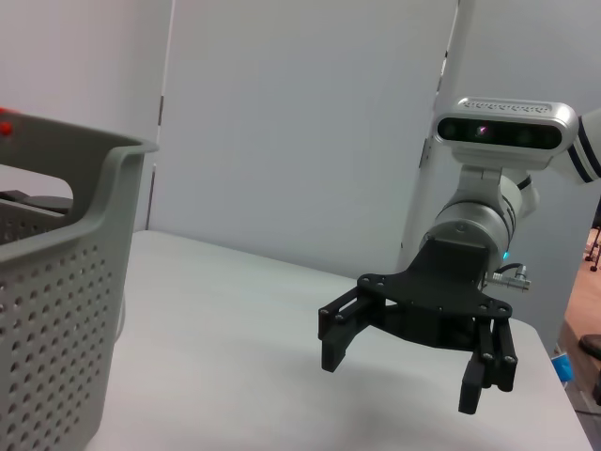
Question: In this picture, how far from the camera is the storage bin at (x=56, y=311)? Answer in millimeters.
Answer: 278 millimeters.

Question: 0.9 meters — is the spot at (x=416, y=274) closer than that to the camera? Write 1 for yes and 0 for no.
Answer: 1

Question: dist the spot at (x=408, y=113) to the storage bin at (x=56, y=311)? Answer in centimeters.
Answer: 64.0 centimeters.

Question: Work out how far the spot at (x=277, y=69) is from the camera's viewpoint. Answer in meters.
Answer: 0.834 meters.

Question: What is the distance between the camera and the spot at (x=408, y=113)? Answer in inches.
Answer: 32.2 inches.

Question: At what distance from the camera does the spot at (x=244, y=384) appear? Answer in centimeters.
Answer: 48.2 centimeters.

